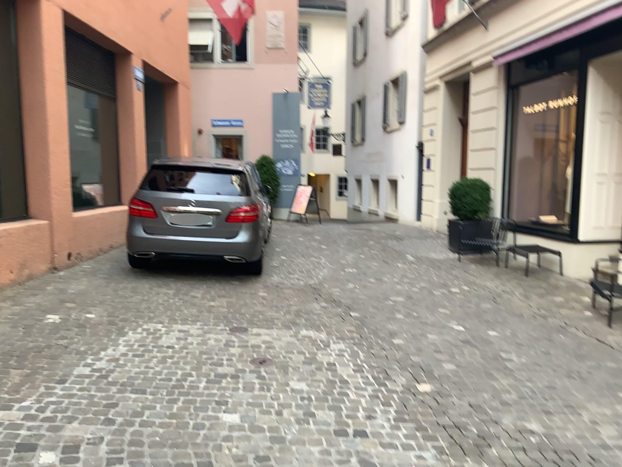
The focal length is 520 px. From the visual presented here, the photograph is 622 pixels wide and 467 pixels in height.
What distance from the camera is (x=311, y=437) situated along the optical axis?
9.56 ft

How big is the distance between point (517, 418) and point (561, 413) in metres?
0.37

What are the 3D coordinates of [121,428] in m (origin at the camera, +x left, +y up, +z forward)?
(1.00, -1.06, 2.81)

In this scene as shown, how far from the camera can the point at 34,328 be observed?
4.25 metres

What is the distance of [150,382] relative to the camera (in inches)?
135

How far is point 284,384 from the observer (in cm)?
361

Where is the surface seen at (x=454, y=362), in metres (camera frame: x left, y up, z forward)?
(-1.24, -1.08, 4.32)

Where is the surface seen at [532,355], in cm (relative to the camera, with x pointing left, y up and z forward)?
(-204, -109, 464)

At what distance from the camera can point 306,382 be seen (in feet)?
12.1

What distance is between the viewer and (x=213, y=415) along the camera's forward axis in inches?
120

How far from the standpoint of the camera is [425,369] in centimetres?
411

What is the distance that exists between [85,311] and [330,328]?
7.60 feet

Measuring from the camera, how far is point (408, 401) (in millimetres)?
3521

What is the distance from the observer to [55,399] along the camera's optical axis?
3.06m
